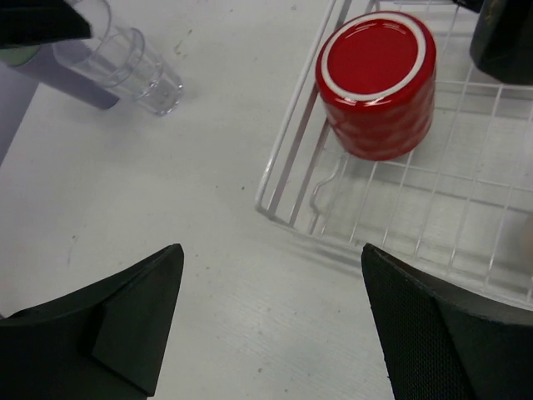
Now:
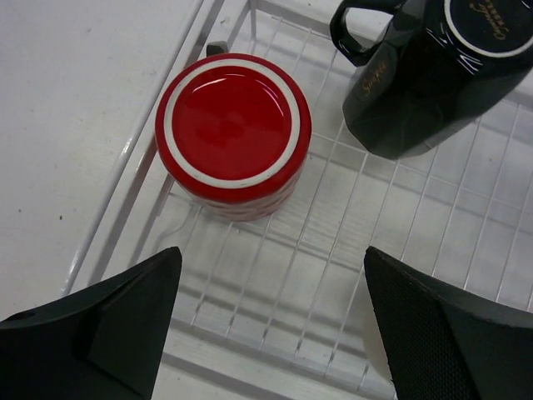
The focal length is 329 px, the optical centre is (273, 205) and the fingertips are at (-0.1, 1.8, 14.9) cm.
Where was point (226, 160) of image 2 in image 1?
[367, 81]
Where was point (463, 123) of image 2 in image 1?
out of view
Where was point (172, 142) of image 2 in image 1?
[327, 76]
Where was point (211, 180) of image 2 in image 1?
[356, 97]
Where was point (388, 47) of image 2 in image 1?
out of view
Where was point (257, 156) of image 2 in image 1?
[392, 74]
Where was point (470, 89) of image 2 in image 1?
out of view
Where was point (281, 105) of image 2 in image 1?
[410, 37]
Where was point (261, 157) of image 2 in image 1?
[395, 74]
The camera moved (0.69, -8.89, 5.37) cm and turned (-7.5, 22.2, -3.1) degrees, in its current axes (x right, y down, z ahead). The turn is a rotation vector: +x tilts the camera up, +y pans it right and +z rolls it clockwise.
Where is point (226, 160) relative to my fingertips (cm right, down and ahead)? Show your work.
In image 1: (367, 81)
Lens distortion: small
With the camera's turn undone = (367, 81) rotated by (7.5, -22.2, 3.1) degrees = (246, 37)
Disparity in y = 37 - 160 = -123 px
Pixels from centre = 37 - 205 = -168 px
Depth = (focal length * move down - pixels from centre * move ahead) / disparity = (329 * (-8.89) - (-168) * 5.37) / (-123) = (-2924.81 - (-902.16)) / (-123) = -2022.65 / (-123) = 16.4 cm
Right of the camera = (x - centre x) * depth / focal length = (226 - 273) * 16.4 / 329 = -2.3 cm
Down from the camera = (y - centre y) * depth / focal length = (160 - 205) * 16.4 / 329 = -2.2 cm
From the fingertips = (right, down, depth) - fingertips = (-2.3, -2.2, 16.4) - (-0.1, 1.8, 14.9) = (-2.2, -4.0, 1.5) cm
Would the fingertips close on that exact spot? no
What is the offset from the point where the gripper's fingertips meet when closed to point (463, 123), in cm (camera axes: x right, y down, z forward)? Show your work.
In image 1: out of view, so can't triangulate
Estimated depth: about 18.5 cm
Right of the camera = (x - centre x) * depth / focal length = (463 - 273) * 18.5 / 329 = 10.7 cm
Down from the camera = (y - centre y) * depth / focal length = (123 - 205) * 18.5 / 329 = -4.6 cm
From the fingertips = (right, down, depth) - fingertips = (10.7, -4.6, 18.5) - (-0.1, 1.8, 14.9) = (10.8, -6.4, 3.6) cm
Would the fingertips close on that exact spot? no
